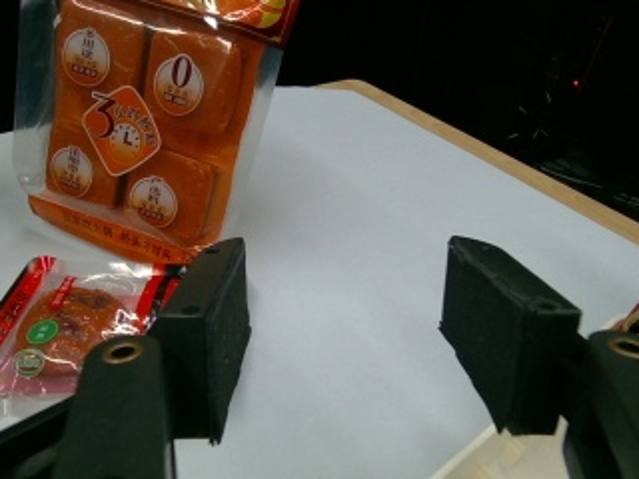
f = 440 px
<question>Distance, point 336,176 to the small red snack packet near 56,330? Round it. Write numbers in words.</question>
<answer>Twenty-nine centimetres</answer>
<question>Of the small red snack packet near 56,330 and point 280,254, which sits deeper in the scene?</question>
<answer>Point 280,254</answer>
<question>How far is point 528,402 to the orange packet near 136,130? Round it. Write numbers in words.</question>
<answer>Twenty-eight centimetres</answer>
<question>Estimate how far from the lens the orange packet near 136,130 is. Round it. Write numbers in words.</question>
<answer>Twenty-eight centimetres</answer>
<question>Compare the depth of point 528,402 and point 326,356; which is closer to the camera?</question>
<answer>Point 528,402</answer>
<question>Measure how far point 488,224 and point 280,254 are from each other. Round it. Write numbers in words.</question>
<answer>Nineteen centimetres</answer>
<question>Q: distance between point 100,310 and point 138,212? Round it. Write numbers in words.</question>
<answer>Seven centimetres</answer>
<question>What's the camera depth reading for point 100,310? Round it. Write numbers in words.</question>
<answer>Twenty-seven centimetres</answer>
